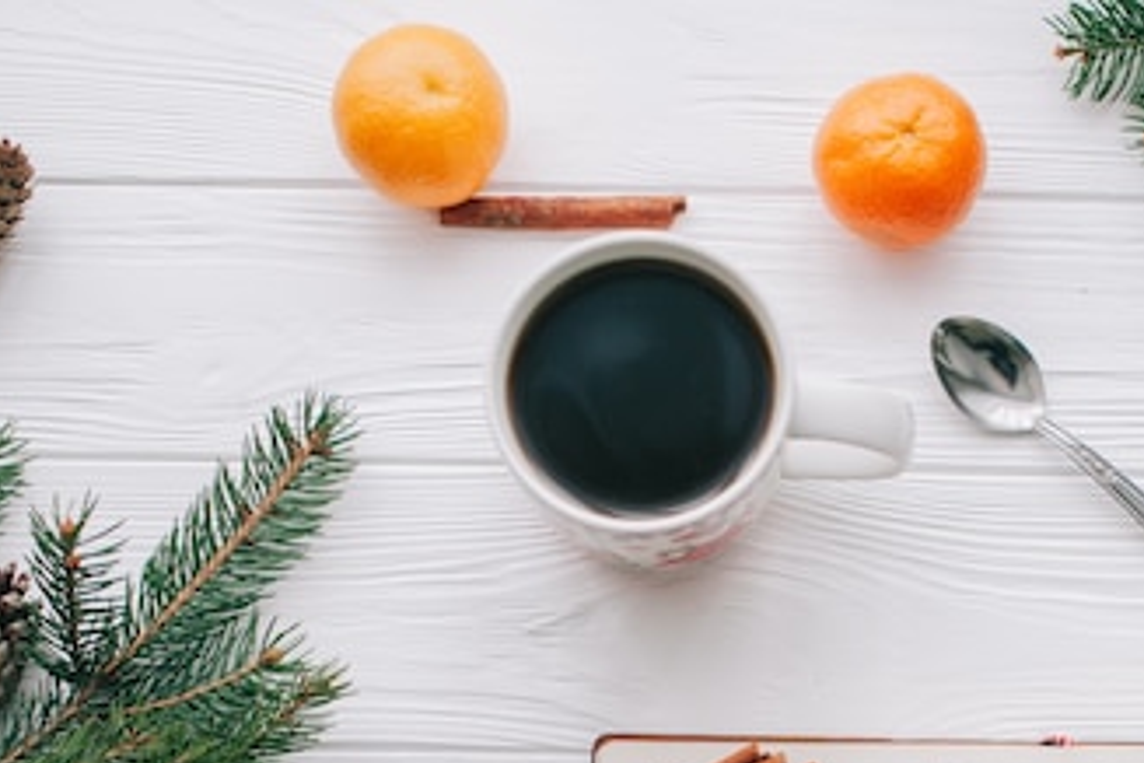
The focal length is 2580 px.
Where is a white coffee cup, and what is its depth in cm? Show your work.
Location: (666, 400)
Opposite edges: (498, 351), (897, 470)
Span in pixels = sqrt((897 - 498)^2 + (470 - 351)^2) = 416 px
Physical span: about 12.0 cm
Depth = focal length * physical span / span in pixels = 2580 * 12.0 / 416 = 74.4 cm
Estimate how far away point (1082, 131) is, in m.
0.830
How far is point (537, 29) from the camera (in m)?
0.829
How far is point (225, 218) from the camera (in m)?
0.830
